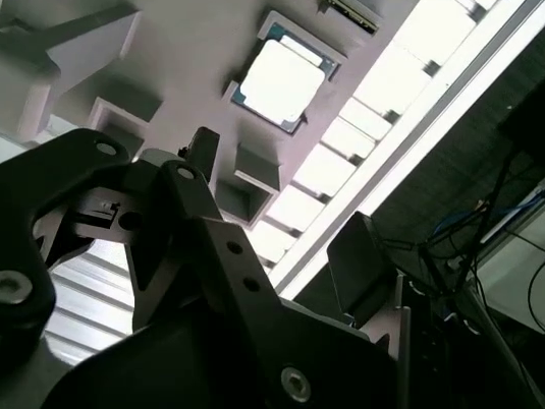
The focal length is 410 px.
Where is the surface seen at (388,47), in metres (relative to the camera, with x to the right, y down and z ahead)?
(0.075, -0.101, 0.264)

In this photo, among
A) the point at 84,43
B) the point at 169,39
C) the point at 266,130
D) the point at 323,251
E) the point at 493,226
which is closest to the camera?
the point at 84,43

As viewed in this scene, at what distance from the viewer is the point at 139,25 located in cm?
24.7

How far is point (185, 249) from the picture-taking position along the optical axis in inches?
3.66

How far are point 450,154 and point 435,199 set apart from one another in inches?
6.22

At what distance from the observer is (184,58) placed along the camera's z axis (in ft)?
0.848

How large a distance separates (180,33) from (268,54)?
0.058 metres

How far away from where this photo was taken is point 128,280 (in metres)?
0.365

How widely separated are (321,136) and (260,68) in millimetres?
68

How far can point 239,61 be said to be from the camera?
0.855ft

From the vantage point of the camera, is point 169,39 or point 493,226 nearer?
point 169,39

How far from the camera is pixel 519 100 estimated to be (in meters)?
1.131

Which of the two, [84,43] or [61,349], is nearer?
[84,43]

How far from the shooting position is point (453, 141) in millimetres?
1191

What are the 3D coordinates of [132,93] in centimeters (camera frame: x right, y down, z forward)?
(-9.2, -7.3, 26.3)

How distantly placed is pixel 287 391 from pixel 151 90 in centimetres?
24.5

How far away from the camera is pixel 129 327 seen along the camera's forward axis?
1.300 ft

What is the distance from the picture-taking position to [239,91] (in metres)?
0.258

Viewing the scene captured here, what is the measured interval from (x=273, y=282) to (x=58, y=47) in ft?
0.878

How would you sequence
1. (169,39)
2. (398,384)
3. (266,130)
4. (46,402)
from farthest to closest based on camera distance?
(266,130) → (169,39) → (398,384) → (46,402)

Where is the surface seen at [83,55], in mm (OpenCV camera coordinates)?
(-88, -69, 183)

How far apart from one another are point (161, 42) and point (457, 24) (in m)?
0.187

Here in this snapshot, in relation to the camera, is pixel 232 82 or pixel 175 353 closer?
pixel 175 353
